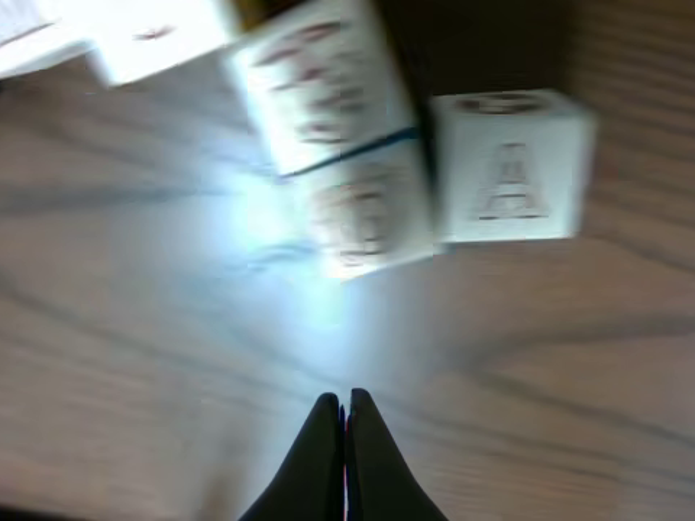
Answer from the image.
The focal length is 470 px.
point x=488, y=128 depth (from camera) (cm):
10
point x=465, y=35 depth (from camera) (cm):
12
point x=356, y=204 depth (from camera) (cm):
11
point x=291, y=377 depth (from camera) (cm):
18
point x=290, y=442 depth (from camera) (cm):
20
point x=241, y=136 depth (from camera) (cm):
13
